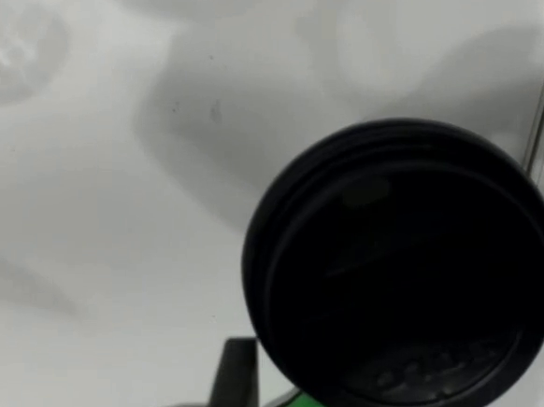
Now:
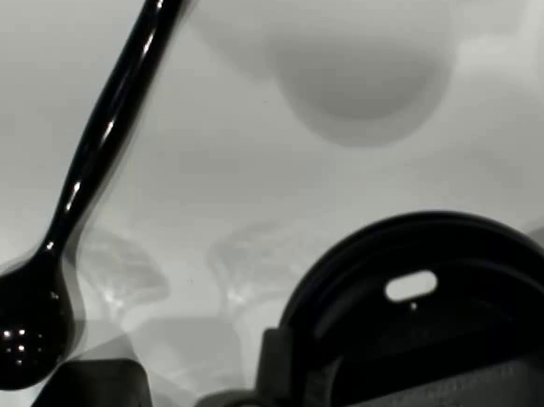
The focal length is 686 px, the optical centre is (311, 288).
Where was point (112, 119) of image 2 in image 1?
out of view
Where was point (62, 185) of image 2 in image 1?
out of view
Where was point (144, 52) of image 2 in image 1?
out of view
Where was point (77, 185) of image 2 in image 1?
out of view
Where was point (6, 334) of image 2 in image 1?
out of view
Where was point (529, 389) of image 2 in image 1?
moved
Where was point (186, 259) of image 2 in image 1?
out of view
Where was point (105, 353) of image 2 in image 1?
out of view
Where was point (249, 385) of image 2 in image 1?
out of view
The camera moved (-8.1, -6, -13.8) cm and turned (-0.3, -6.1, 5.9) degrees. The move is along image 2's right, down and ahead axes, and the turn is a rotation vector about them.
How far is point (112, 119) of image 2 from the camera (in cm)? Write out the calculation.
Same point in image 1: out of view, so can't triangulate
Estimated depth ≈ 34.6 cm
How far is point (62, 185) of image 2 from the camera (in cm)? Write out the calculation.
Same point in image 1: out of view, so can't triangulate
Estimated depth ≈ 36.8 cm
